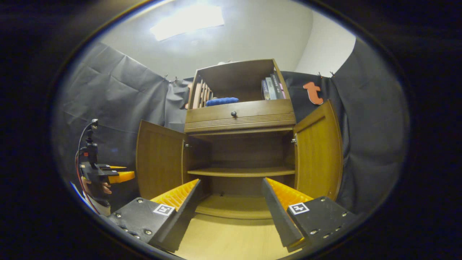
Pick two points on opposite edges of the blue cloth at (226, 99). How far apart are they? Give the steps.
Actual span: about 18.0 cm
Edge pixels: (206, 103), (238, 98)
Span in the image = sqrt((238 - 206)^2 + (103 - 98)^2) = 32 px
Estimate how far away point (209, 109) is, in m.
0.590
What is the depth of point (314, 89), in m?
0.876
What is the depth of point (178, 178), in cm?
49.1
